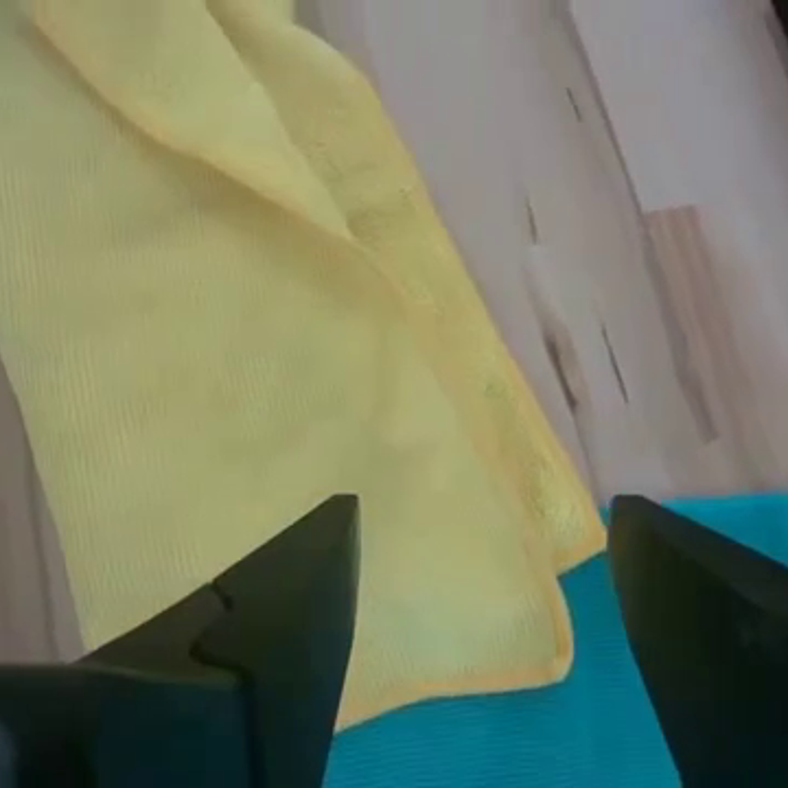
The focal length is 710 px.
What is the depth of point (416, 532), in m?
0.231
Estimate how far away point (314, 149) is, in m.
0.261
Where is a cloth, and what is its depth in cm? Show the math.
Position in the image: (257, 362)
Opposite edges: (21, 403), (464, 273)
Size in the image = √((464 − 21)² + (403 − 273)²) = 462 px
Physical size ≈ 15.3 cm
Distance = focal length × physical size ÷ size in the image = 710 × 15.3 ÷ 462 = 23.5 cm
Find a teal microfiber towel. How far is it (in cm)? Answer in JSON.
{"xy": [570, 734], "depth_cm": 22.0}
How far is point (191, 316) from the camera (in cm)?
23.9
